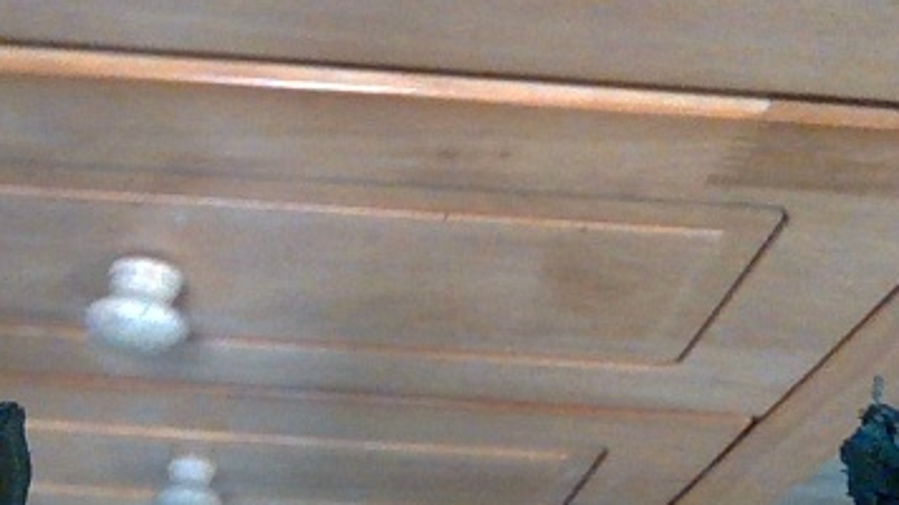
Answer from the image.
(1) lateral offset of the drawer at x=362, y=248 from the gripper fingers? Report lengths in meters.
Solution: 0.003 meters to the left
(2) How far must the jaws travel forward to reach the level of the drawer at x=362, y=248?
Options: 0.121 meters | 0.083 meters
Solution: 0.121 meters
